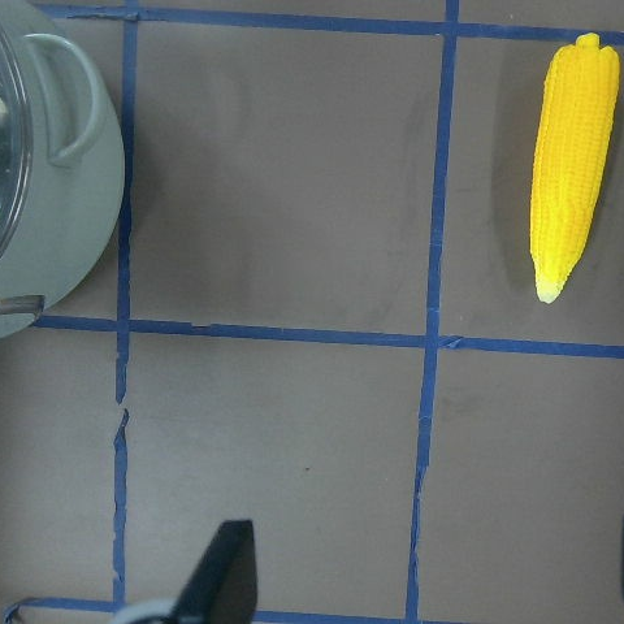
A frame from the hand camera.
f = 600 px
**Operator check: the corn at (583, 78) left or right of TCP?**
Right.

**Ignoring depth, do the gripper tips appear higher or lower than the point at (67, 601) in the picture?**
Higher.

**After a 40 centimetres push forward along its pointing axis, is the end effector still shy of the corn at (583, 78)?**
No.

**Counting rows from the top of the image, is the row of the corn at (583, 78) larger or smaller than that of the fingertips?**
Smaller.

